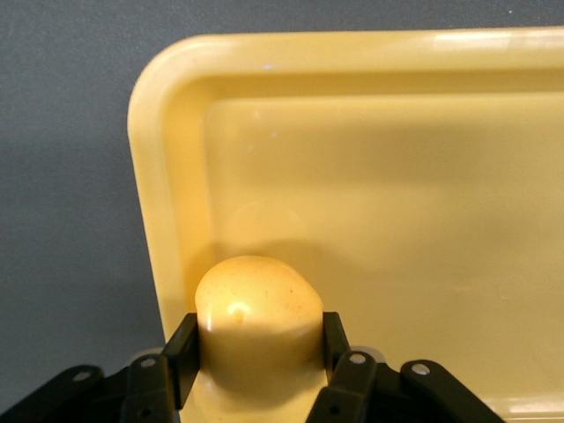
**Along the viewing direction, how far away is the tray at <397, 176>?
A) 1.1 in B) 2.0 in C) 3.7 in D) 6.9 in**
D) 6.9 in

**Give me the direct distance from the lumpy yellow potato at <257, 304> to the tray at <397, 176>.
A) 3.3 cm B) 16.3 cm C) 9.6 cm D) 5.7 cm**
C) 9.6 cm

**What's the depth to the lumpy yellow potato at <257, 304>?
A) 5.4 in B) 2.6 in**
A) 5.4 in

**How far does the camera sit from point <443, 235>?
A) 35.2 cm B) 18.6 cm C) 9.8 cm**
B) 18.6 cm

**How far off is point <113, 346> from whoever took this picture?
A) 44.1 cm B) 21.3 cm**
B) 21.3 cm

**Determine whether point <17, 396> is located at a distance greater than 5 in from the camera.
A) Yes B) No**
A) Yes

